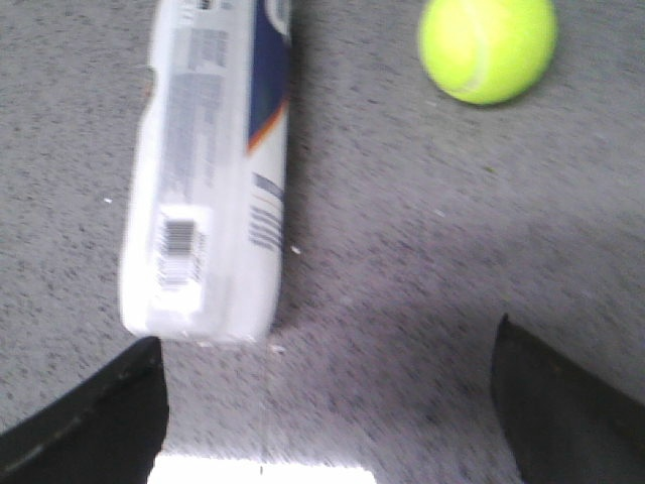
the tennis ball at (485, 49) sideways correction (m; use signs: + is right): 0.077
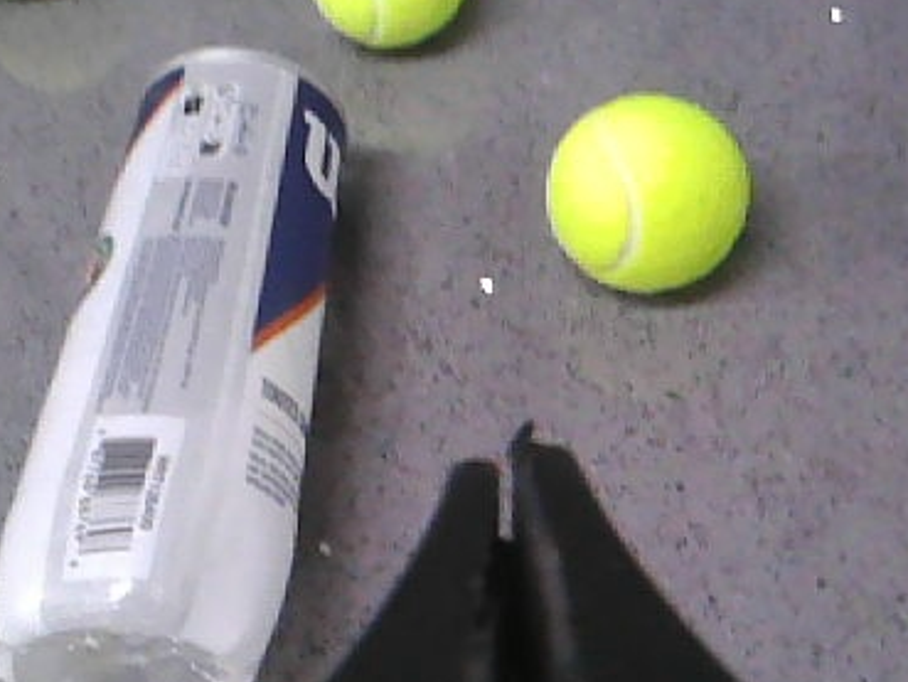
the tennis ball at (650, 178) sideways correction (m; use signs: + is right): 0.045
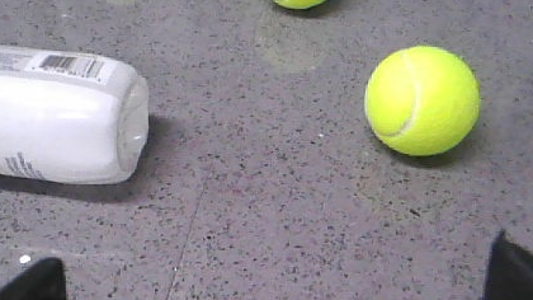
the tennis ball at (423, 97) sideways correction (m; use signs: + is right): 0.085
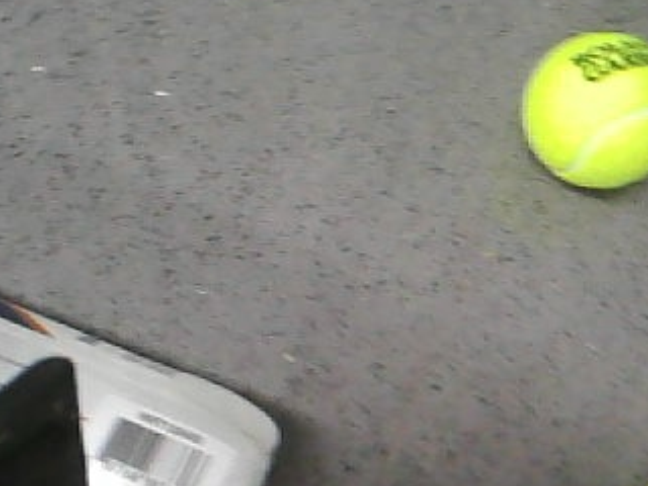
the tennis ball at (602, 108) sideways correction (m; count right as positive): 0.079
